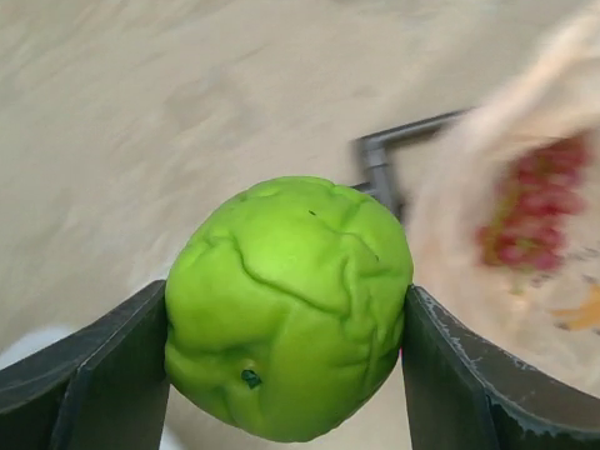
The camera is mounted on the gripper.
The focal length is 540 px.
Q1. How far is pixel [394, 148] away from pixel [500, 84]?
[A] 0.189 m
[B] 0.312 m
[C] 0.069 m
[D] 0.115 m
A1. D

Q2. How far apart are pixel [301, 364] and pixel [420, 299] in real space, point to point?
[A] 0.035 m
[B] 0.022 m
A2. A

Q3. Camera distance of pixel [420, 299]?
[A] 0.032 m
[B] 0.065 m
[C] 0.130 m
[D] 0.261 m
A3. C

